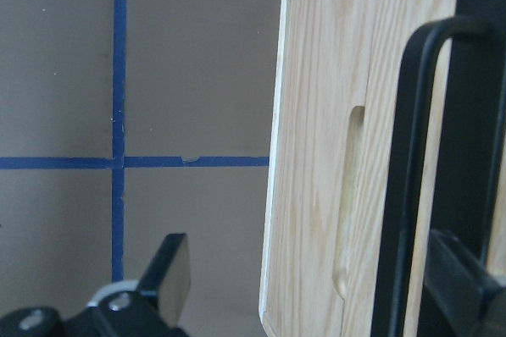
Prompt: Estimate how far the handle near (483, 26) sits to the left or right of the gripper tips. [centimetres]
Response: The arm's lateral step to align the jaws with the handle near (483, 26) is 7 cm right.

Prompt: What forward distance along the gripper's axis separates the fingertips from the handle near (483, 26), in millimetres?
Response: Counting only the direction the gripper points, the handle near (483, 26) is ahead of the jaw tips by 8 mm.

